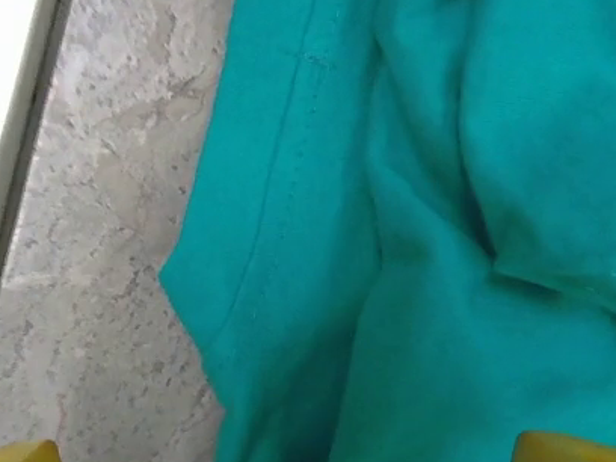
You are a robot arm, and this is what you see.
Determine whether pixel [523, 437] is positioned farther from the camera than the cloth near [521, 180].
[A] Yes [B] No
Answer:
B
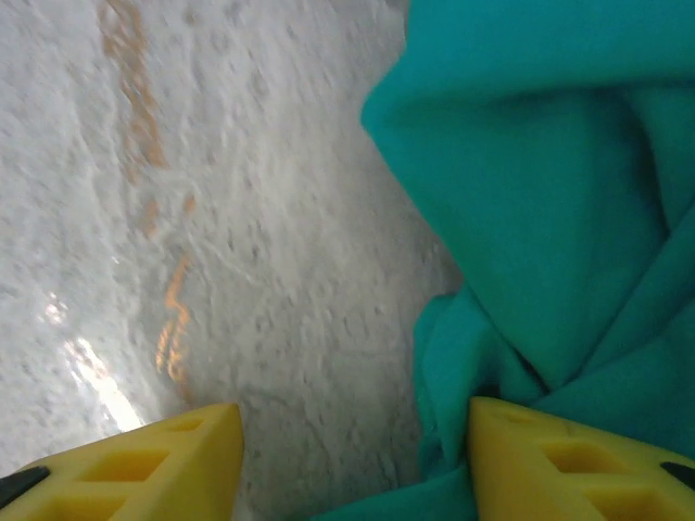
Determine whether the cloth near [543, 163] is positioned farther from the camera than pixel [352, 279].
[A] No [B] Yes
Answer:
A
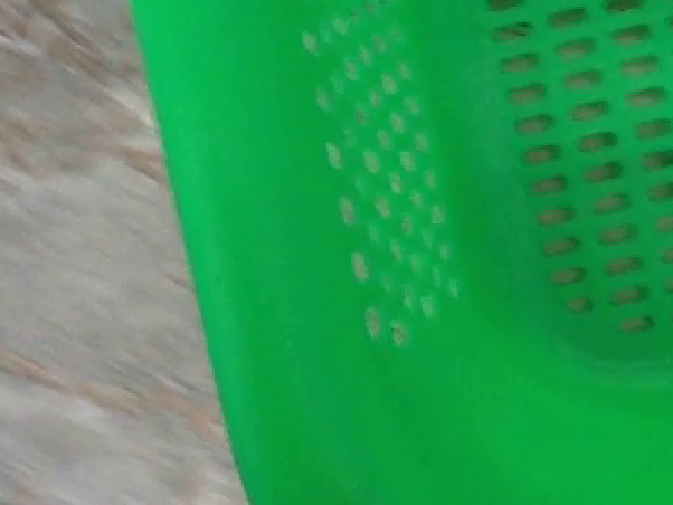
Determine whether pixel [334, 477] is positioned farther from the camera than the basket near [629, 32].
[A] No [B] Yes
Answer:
A
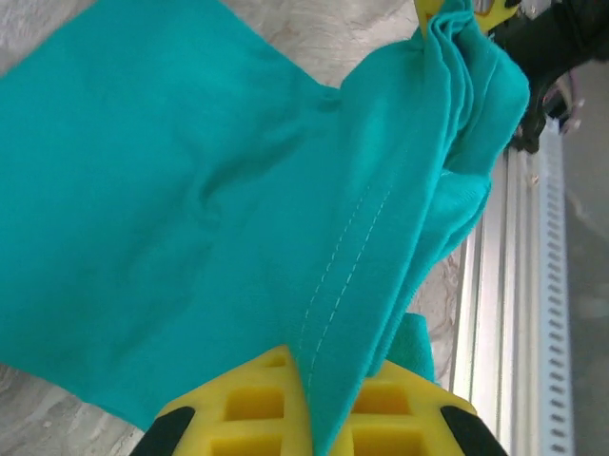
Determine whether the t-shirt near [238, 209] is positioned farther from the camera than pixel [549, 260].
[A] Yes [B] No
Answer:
B
